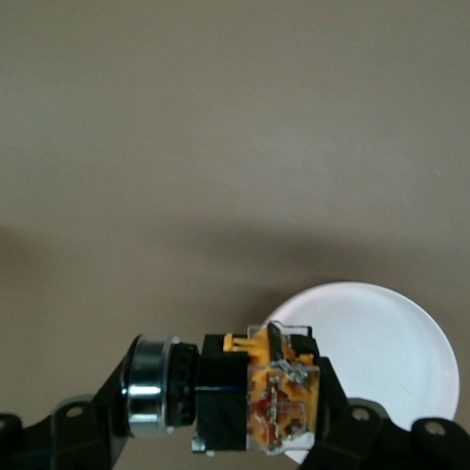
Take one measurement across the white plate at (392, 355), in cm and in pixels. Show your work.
Actual size ≈ 16.3 cm
Edges: (315, 287), (453, 416)
Size in the image = √((453 − 315)² + (416 − 287)²) = 189 px
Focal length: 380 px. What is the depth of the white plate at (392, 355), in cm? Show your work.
Depth = focal length × actual size ÷ size in the image = 380 × 16.3 ÷ 189 = 32.8 cm
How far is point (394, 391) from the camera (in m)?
0.350
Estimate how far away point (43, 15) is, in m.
0.365
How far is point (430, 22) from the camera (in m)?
0.319
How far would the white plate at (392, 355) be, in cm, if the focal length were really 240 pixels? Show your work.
Depth = focal length × actual size ÷ size in the image = 240 × 16.3 ÷ 189 = 20.7 cm
